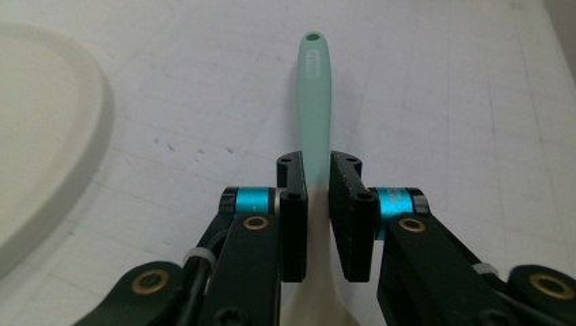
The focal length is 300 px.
- Is distance camera to the mint-green spatula located at (x=314, y=95) smaller than 11 inches?
- Yes
- Nearer to camera: the spot at pixel (x=48, y=306), or the spot at pixel (x=224, y=113)?
- It's the spot at pixel (x=48, y=306).
- The spot at pixel (x=64, y=246) closer than the spot at pixel (x=64, y=87)?
- Yes
- Tell me the distance between the spot at pixel (x=57, y=57) and the spot at pixel (x=48, y=306). I need it in inches. Round it.
- 6 inches
- Give the depth of the spot at pixel (x=427, y=14) relative to the camera. I need it in inches. Round it.
- About 9 inches.
- The spot at pixel (x=57, y=57) — depth, in inches? Round it.
- Roughly 7 inches from the viewpoint.
- How far does the camera sit from the spot at pixel (x=41, y=291), in inches? Round it.
- 4 inches from the camera.
